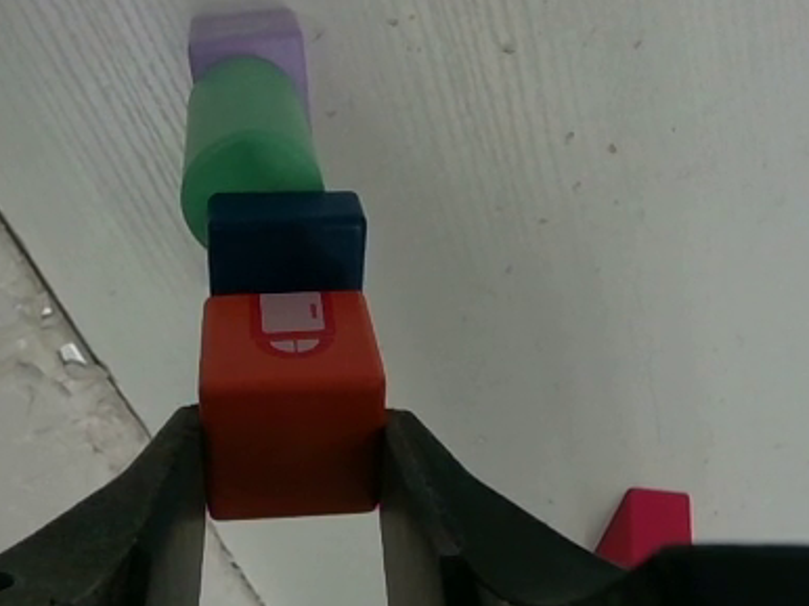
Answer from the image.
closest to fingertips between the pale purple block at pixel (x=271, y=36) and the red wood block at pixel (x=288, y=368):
The red wood block
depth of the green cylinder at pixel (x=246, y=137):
0.161 m
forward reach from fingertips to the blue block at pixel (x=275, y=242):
0.027 m
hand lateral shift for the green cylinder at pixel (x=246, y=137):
Left: 0.011 m
